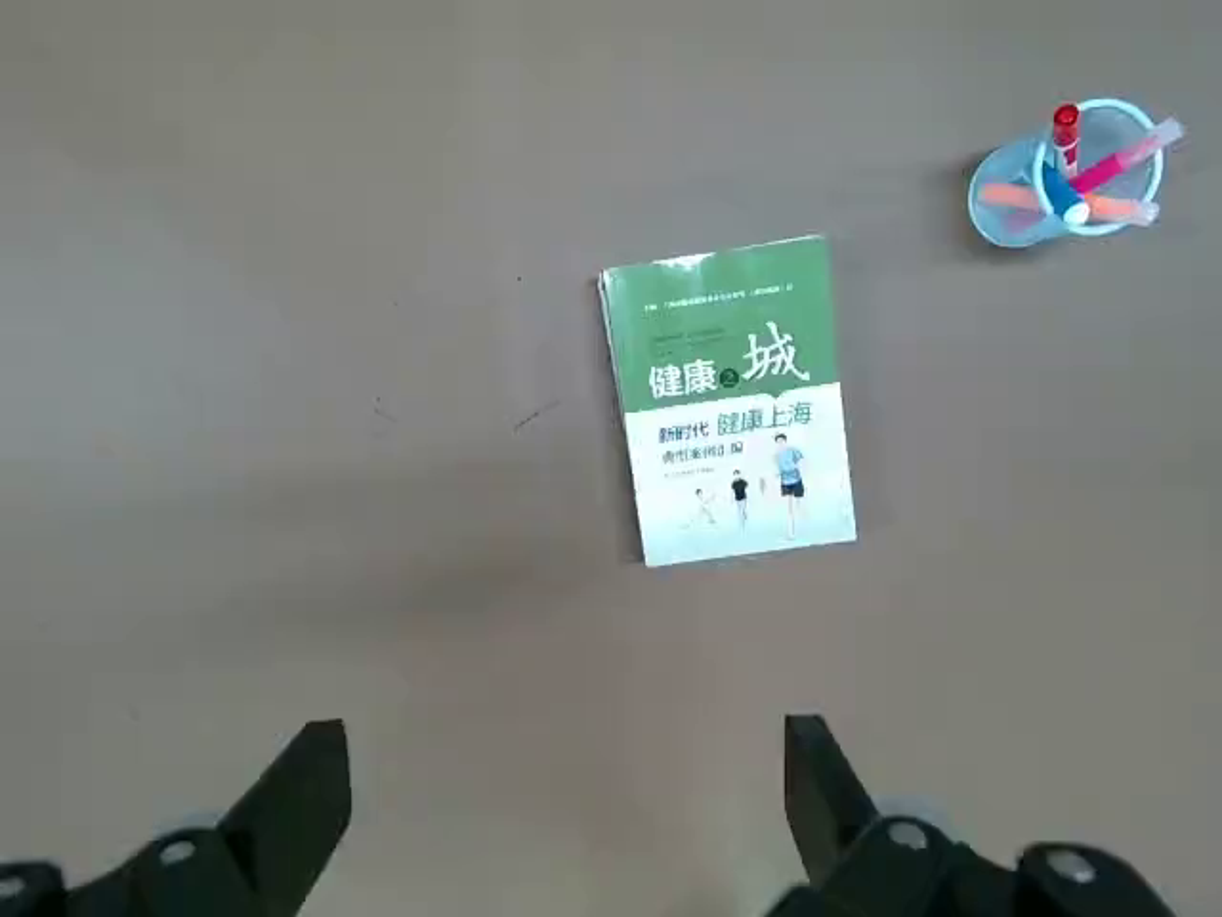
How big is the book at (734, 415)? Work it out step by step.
Actual size: about 23.9 cm
Edge pixels: (711, 254), (754, 553)
Apparent size = sqrt((754 - 711)^2 + (553 - 254)^2) = 302 px
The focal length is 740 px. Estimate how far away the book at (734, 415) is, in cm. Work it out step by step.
Distance = focal length * actual size / apparent size = 740 * 23.9 / 302 = 58.6 cm
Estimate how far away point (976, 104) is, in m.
0.592
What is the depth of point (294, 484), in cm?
63.1
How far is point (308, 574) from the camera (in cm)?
64.3
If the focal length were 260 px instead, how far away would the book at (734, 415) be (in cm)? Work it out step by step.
Distance = focal length * actual size / apparent size = 260 * 23.9 / 302 = 20.6 cm
